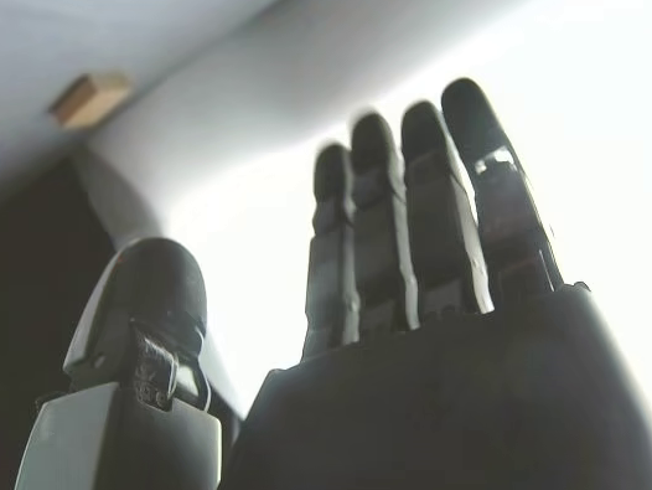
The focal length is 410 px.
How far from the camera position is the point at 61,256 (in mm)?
553

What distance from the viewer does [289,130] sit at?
0.34 meters

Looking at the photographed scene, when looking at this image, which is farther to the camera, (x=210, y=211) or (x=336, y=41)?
(x=210, y=211)

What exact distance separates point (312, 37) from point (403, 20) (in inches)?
2.71

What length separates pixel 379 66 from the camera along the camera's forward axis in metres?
0.29

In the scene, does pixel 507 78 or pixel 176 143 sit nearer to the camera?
pixel 507 78

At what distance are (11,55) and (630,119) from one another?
35.2 cm

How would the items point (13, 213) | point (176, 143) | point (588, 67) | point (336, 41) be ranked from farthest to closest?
point (13, 213)
point (176, 143)
point (336, 41)
point (588, 67)

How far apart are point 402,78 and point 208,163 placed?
0.19 metres

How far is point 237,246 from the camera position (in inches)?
15.90

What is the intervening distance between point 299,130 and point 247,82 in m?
0.06

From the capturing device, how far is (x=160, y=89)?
0.38 metres

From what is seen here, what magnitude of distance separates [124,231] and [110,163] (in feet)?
0.34

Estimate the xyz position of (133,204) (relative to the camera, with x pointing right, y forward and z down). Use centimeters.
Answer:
(-20.2, 44.9, -4.2)

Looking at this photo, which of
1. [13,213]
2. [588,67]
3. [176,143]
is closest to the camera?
[588,67]

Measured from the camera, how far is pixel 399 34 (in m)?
0.28

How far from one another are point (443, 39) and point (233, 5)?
142 millimetres

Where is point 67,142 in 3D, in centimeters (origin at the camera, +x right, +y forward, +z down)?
(-25.1, 42.1, -10.0)

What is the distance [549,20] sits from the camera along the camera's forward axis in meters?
0.24

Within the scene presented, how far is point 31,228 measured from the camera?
557 millimetres

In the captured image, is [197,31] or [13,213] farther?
[13,213]

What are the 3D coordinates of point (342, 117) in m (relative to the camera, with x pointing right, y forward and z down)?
(0.013, 0.321, -0.098)

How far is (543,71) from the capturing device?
0.818 ft
